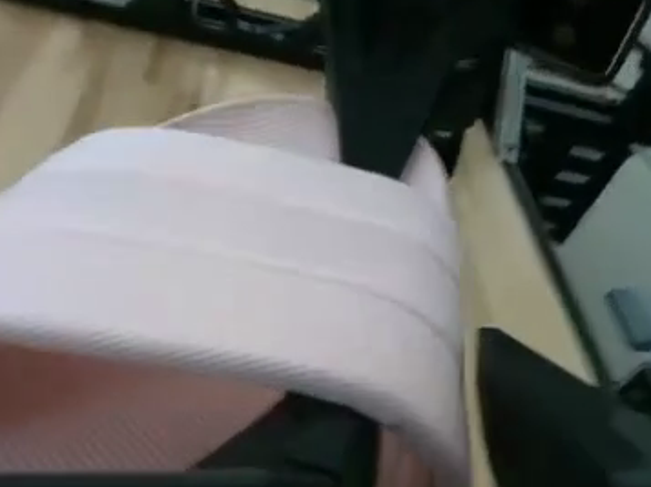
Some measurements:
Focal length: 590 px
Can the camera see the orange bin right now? no
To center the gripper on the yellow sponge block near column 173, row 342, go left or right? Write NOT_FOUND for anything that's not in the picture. NOT_FOUND
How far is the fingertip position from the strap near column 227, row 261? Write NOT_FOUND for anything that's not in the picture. 4.3cm
